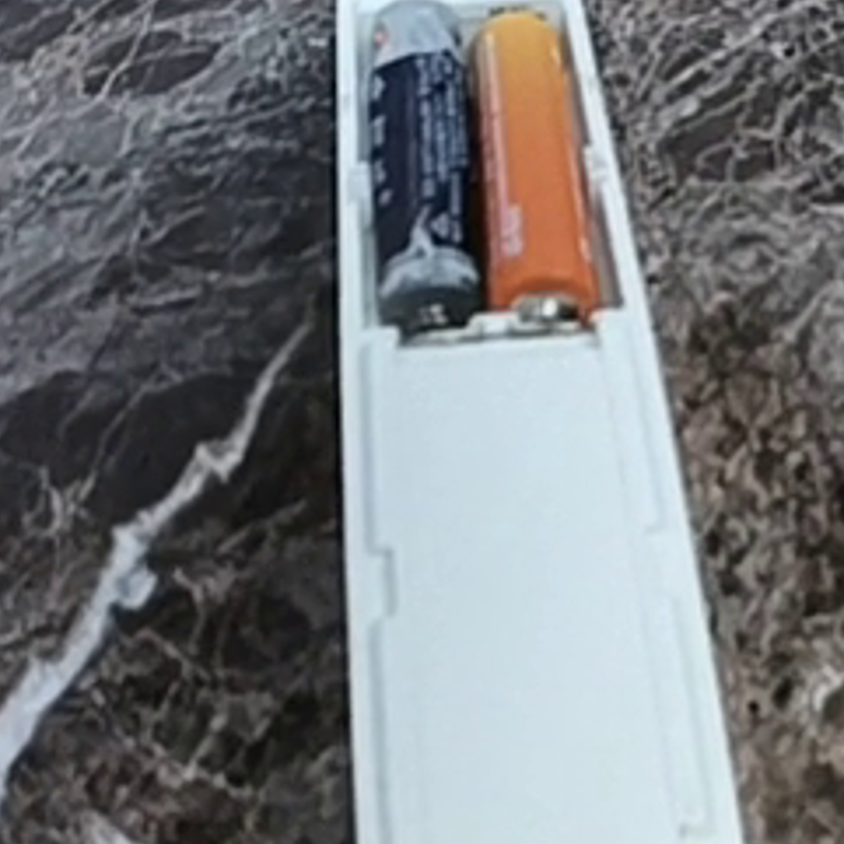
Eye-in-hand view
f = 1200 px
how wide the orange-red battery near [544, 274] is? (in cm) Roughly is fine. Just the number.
1
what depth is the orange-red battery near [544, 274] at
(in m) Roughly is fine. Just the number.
0.11
